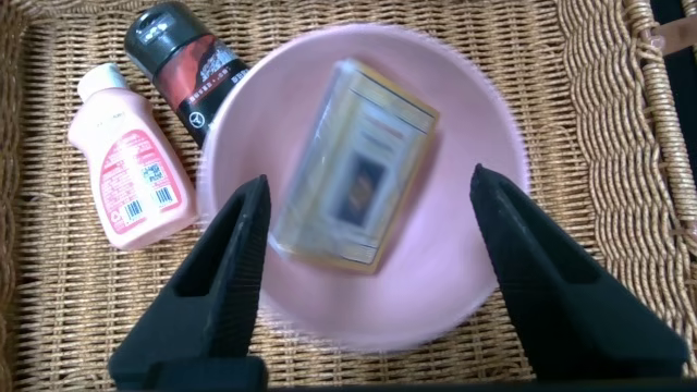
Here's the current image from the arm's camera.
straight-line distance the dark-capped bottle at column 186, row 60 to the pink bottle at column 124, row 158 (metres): 0.067
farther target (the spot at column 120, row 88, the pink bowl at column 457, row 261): spot at column 120, row 88
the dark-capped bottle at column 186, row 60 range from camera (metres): 0.197
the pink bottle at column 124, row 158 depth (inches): 7.9
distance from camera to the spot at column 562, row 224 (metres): 0.233
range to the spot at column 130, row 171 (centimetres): 20.0
